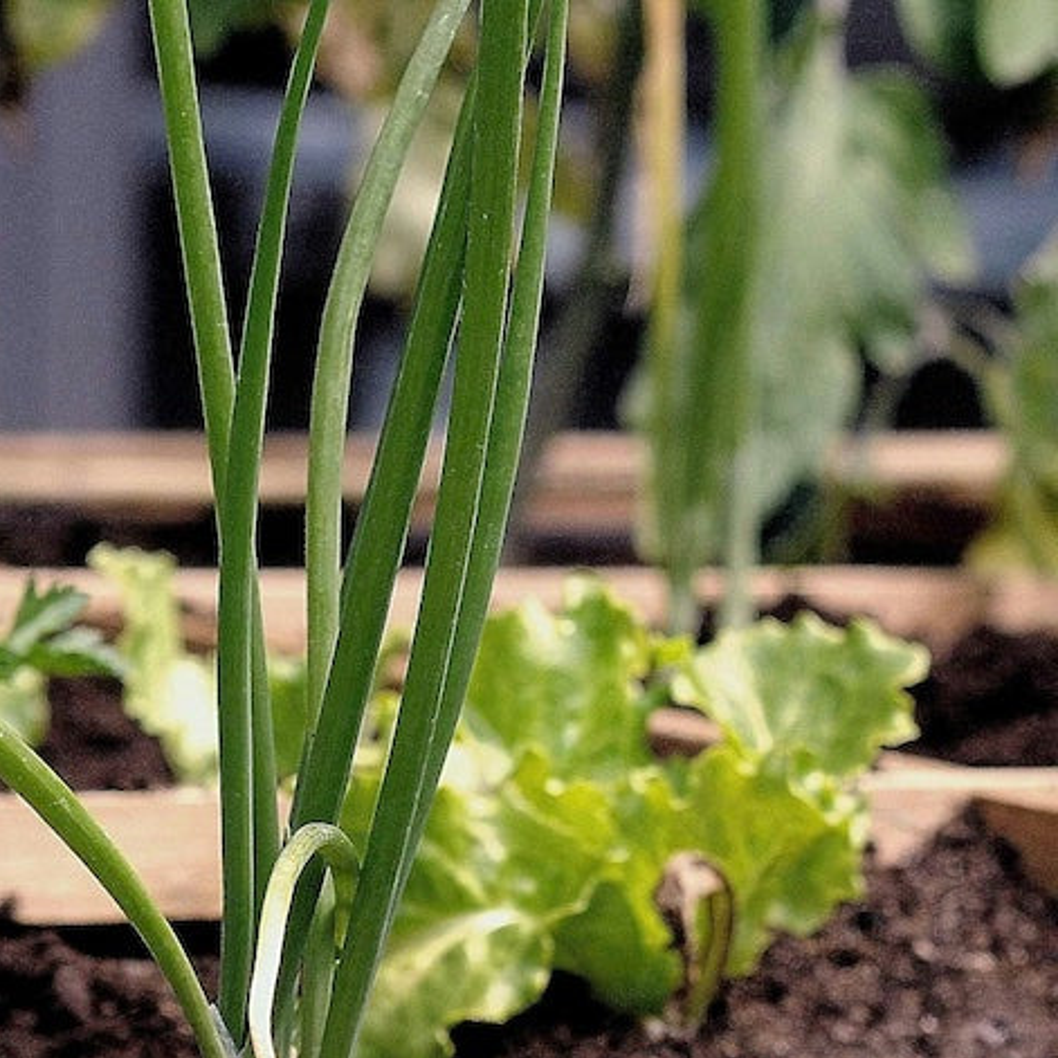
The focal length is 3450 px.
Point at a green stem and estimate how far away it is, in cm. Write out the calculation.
Position in the image: (382, 524)
Opposite edges: (281, 982), (470, 86)
Span in the image = sqrt((470 - 281)**2 + (982 - 86)**2) = 916 px
Physical span ~ 23.3 cm
Distance from the camera = focal length * physical span / span in the image = 3450 * 23.3 / 916 = 87.8 cm
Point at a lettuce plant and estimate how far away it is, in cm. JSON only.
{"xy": [623, 821], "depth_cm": 111.4}
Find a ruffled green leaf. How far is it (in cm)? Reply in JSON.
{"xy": [457, 935], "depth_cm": 109.4}
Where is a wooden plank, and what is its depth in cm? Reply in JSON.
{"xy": [183, 477], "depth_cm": 210.7}
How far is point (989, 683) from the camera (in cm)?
167.7
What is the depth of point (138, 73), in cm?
288.7
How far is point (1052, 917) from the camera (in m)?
1.28
